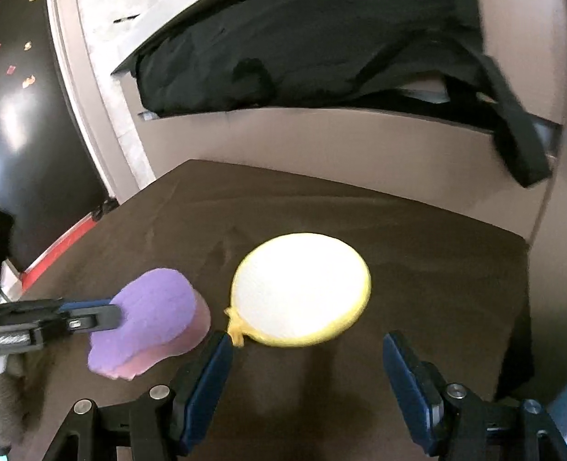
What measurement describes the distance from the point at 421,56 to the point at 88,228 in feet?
6.920

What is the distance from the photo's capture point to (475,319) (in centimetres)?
15.8

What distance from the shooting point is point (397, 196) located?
289 mm

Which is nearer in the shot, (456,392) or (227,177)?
(456,392)

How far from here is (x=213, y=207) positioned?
1.186 feet

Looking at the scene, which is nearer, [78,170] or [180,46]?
[180,46]

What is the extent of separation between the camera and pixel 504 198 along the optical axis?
20.2 cm

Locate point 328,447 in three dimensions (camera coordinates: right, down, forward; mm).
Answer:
(23, 118, 120)

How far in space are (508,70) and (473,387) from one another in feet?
0.759

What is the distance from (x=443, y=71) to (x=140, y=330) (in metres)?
0.301

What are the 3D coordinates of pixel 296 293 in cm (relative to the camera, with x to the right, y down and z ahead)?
(0.9, 4.5, 19.9)

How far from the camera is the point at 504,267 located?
184 millimetres

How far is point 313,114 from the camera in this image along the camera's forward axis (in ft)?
1.028

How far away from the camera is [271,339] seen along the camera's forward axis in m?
0.179

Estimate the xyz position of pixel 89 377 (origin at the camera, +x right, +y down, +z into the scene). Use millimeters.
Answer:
(-183, 126, 188)

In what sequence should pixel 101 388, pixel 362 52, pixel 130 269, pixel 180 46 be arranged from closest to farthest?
pixel 101 388 → pixel 362 52 → pixel 130 269 → pixel 180 46

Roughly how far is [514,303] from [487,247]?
63 mm

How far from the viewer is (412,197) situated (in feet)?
0.915

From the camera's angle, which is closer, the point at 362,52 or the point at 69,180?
the point at 362,52

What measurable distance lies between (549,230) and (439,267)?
0.411ft

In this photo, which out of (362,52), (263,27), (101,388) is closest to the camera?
(101,388)

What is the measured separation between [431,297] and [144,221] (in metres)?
0.381

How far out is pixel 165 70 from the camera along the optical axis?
437mm
